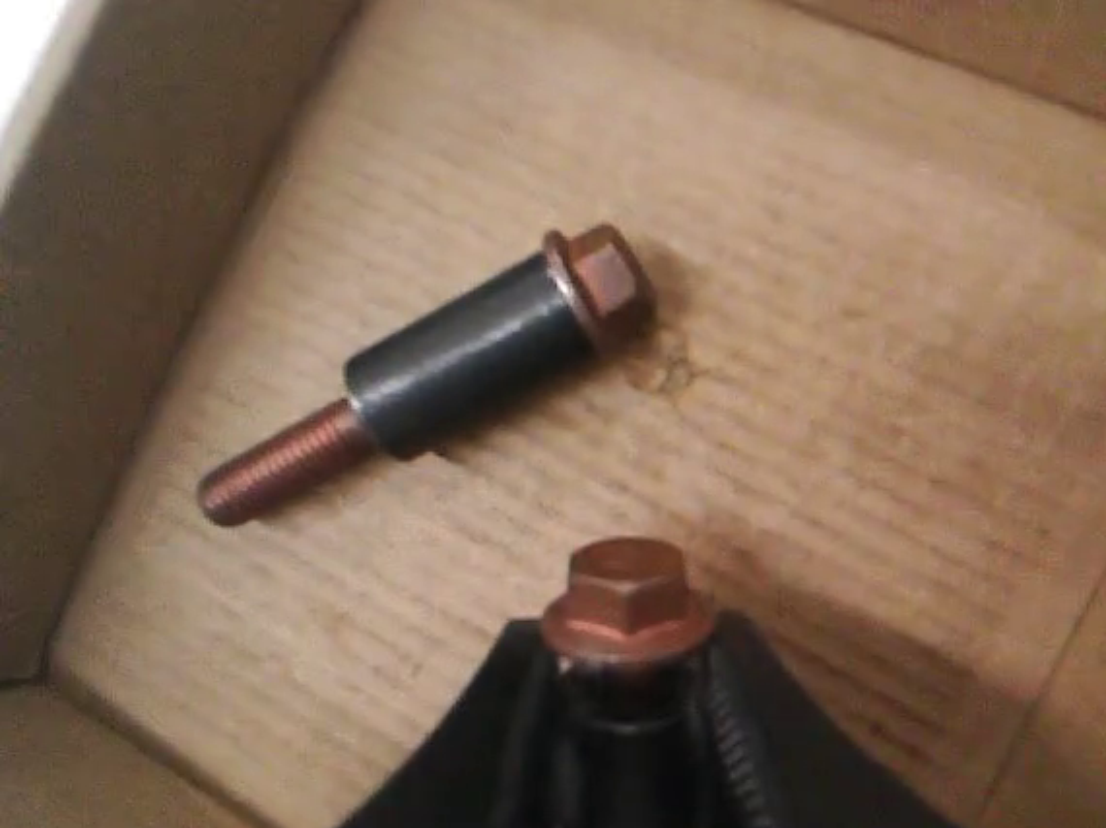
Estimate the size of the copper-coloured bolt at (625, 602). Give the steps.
Real size ≈ 1.8 cm
Edge pixels: (553, 602), (705, 602)
Size in the image = 705 − 553 = 152 px
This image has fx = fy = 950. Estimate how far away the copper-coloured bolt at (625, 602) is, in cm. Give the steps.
Depth = focal length × real size ÷ size in the image = 950 × 1.8 ÷ 152 = 11.2 cm
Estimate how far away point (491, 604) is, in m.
0.146
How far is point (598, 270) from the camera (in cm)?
12.9
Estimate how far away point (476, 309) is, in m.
0.133
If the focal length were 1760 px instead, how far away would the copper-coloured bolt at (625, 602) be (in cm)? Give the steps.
Depth = focal length × real size ÷ size in the image = 1760 × 1.8 ÷ 152 = 20.8 cm
